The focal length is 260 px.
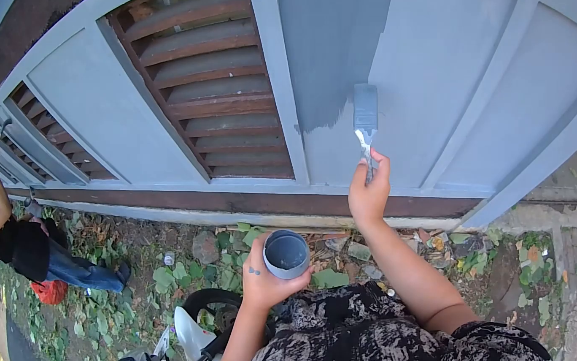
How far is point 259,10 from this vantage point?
39.7 centimetres

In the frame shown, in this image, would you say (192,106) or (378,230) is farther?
(192,106)

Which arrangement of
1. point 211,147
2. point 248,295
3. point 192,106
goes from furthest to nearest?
point 211,147 > point 192,106 > point 248,295

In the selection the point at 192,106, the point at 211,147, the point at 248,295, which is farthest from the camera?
the point at 211,147

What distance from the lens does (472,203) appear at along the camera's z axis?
3.271ft

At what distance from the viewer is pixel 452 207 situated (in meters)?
1.076

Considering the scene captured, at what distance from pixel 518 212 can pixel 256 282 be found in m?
1.859

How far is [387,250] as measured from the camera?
1.344 feet

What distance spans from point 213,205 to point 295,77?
37.06 inches

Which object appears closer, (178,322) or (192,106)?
(192,106)

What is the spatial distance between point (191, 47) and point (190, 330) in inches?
39.06

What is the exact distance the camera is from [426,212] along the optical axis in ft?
3.822

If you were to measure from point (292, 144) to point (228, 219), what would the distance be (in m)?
0.844

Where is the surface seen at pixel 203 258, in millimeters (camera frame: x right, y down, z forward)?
(-543, 470, 1511)

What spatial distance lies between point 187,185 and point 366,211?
89.5cm

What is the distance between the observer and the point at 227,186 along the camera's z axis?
1.080 metres

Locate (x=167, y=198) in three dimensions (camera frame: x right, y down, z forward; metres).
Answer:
(-0.681, 0.088, 1.330)

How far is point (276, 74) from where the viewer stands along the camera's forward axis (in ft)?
1.732

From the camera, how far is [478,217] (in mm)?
1046

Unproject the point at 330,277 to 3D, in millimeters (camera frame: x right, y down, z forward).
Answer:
(223, 529, 1337)

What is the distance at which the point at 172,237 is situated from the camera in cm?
164.1

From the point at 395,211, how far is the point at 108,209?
2085 millimetres
